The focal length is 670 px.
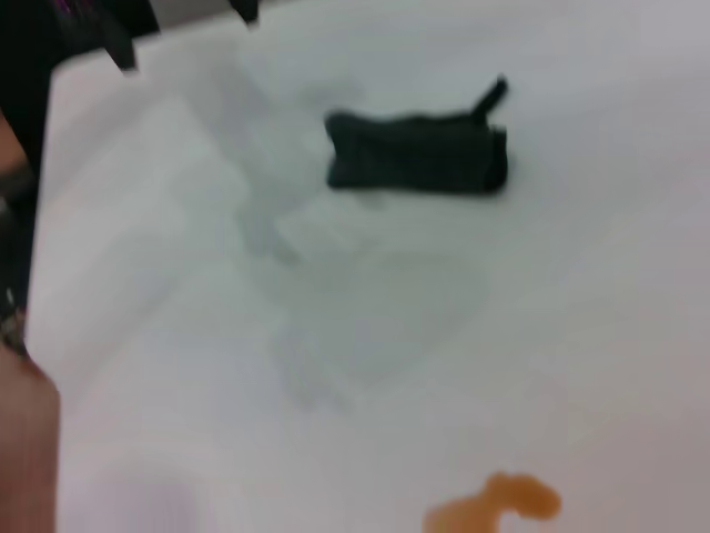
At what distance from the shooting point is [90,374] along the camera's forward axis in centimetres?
38.5

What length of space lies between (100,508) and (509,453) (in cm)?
19.9

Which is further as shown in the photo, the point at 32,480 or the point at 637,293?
the point at 32,480

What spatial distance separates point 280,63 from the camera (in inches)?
23.40

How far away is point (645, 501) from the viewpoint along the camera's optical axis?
293 mm

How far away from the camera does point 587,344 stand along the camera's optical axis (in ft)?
1.143

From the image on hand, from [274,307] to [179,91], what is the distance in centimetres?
28.0

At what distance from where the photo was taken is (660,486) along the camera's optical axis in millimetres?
297

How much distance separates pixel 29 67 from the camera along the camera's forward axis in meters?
1.444

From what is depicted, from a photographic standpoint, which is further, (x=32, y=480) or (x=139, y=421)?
(x=32, y=480)

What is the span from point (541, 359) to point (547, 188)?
0.133m

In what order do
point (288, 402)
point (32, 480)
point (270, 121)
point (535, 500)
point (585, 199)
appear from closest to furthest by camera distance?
point (535, 500) < point (288, 402) < point (585, 199) < point (270, 121) < point (32, 480)

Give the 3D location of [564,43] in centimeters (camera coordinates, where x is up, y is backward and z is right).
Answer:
(18.1, -54.7, 16.3)

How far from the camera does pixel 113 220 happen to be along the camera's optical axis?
47.8 centimetres

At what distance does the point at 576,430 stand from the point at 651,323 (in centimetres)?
7.6

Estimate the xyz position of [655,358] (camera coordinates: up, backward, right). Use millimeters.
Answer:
(-45, -338, 146)

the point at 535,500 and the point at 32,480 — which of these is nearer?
the point at 535,500

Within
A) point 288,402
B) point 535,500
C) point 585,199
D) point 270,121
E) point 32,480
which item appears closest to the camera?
point 535,500

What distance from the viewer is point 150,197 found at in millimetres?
490

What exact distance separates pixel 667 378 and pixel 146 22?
1.776 meters

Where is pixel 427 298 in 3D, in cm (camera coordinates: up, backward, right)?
(-1.7, -38.4, 3.7)

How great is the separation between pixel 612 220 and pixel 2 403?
1426 millimetres

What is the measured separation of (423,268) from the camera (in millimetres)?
401
